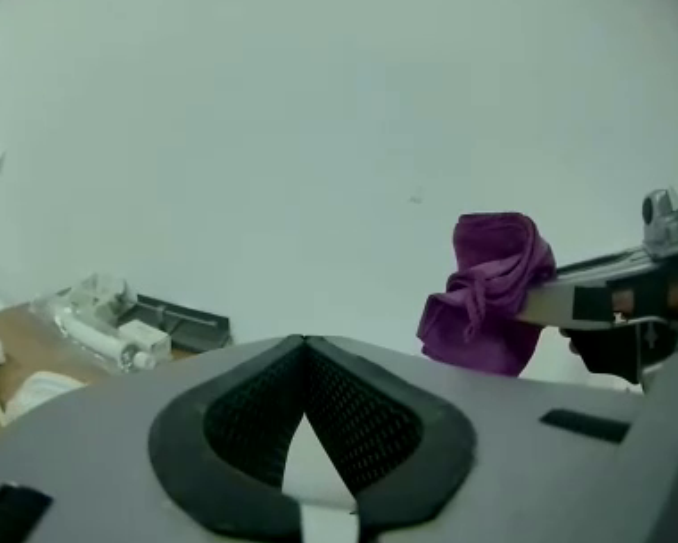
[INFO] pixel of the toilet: Not visible.
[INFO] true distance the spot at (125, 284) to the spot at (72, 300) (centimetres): 16.5
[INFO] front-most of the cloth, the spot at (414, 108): cloth
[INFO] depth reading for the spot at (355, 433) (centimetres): 8.7
